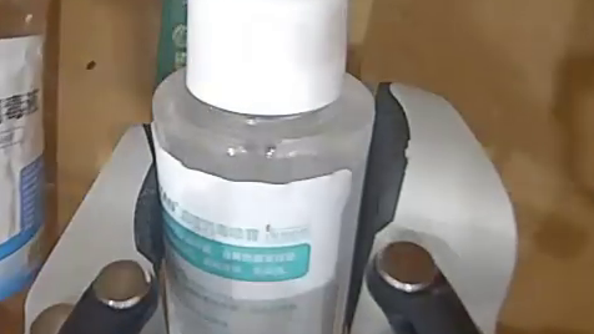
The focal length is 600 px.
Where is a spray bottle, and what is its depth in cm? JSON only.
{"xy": [261, 132], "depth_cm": 9.6}
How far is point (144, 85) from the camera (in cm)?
20.3
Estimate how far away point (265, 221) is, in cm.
9.8
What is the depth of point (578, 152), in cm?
16.7
